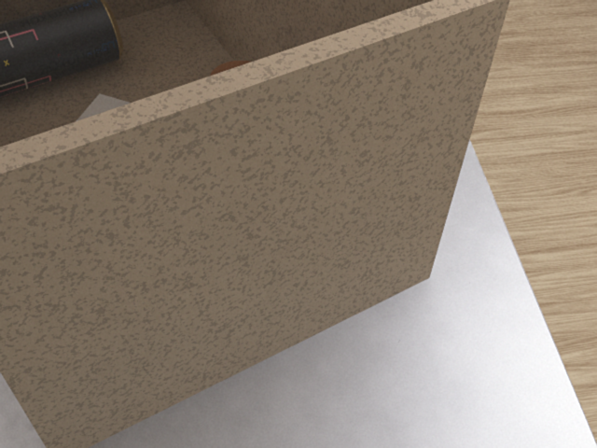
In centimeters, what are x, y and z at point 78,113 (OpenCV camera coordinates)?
(-17.6, -8.8, 58.6)

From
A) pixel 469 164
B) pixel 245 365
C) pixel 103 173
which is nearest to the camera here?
pixel 103 173

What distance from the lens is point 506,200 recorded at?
1.375 metres

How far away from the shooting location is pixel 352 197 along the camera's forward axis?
0.376 metres

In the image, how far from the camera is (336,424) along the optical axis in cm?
42.9

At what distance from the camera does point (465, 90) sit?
1.182 feet

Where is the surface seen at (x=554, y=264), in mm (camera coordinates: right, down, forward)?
(448, 71, 1283)

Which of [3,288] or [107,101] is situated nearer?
[3,288]

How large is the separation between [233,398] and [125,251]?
0.159 metres

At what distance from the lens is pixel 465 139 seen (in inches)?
15.49

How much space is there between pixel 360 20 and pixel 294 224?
137 millimetres

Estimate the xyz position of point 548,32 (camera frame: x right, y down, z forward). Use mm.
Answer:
(583, -448, 1710)

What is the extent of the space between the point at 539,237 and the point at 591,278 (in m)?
0.114

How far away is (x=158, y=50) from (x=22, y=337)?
37.8 centimetres

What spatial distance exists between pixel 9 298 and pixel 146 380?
121mm

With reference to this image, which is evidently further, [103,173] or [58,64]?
[58,64]

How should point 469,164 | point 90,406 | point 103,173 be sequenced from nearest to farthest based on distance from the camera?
point 103,173 < point 90,406 < point 469,164

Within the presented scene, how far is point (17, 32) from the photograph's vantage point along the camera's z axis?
565 millimetres

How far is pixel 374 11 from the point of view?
407 millimetres

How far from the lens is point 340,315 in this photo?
1.526ft

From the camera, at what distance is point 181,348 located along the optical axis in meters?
0.393

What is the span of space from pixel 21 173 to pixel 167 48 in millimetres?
410

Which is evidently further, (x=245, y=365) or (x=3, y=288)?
(x=245, y=365)
